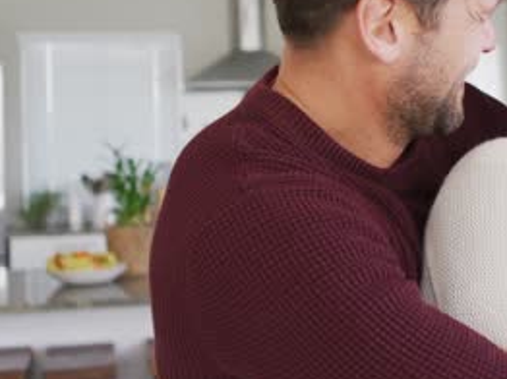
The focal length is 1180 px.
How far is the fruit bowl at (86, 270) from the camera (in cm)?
453.5
